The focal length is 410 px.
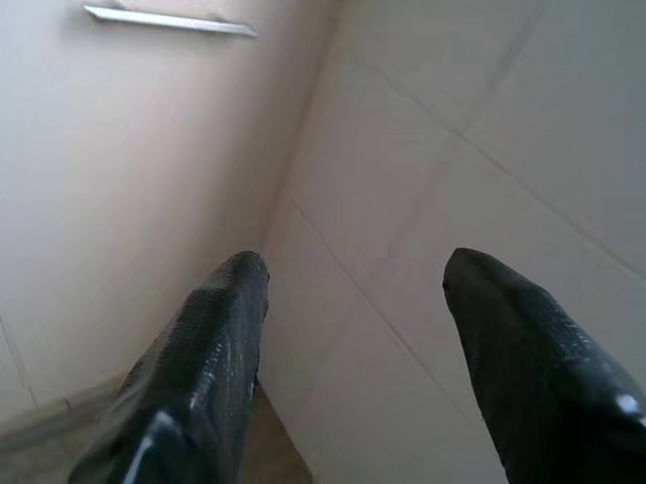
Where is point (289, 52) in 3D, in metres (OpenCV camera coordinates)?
(-0.039, -0.205, 0.459)

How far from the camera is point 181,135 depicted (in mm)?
466

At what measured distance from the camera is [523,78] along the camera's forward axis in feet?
1.137

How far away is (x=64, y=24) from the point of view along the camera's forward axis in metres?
0.334

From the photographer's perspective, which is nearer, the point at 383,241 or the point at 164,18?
the point at 164,18

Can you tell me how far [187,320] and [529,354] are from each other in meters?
0.055

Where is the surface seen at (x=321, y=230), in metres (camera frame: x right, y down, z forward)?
(-0.004, -0.009, 0.630)

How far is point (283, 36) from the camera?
1.448ft

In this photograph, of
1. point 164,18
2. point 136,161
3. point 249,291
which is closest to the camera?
point 249,291

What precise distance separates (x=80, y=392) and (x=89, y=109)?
2.091 ft

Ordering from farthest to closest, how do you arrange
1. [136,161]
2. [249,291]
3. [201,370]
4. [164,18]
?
[136,161], [164,18], [249,291], [201,370]

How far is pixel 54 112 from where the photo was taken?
0.380 metres

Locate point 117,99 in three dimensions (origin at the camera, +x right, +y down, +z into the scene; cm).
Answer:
(-20.2, -13.4, 39.9)

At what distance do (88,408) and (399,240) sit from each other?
733mm

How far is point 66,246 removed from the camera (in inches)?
19.49

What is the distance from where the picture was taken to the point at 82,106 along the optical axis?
38.8 cm

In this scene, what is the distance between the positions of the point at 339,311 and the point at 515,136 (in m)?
0.365

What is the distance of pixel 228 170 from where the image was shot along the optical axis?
54.1 cm

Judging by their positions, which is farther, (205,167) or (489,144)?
(205,167)

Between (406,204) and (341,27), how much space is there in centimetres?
21.7

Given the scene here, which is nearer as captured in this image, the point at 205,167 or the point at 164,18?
the point at 164,18

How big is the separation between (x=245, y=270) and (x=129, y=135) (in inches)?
16.35

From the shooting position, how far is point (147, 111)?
42.4 centimetres
